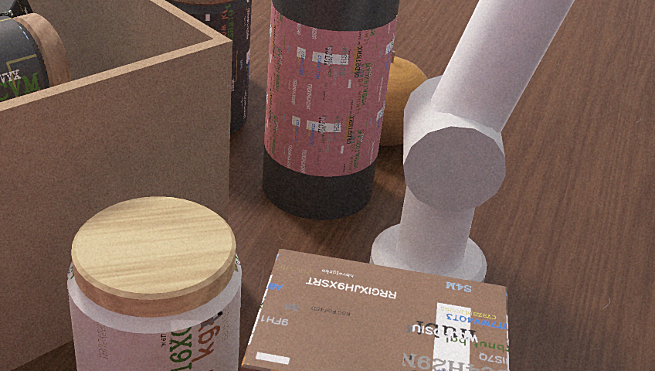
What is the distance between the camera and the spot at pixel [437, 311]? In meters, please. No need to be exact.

0.33

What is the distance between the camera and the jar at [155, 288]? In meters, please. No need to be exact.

0.39

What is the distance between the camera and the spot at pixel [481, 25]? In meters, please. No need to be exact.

0.47

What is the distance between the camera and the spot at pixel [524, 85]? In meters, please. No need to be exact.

0.48

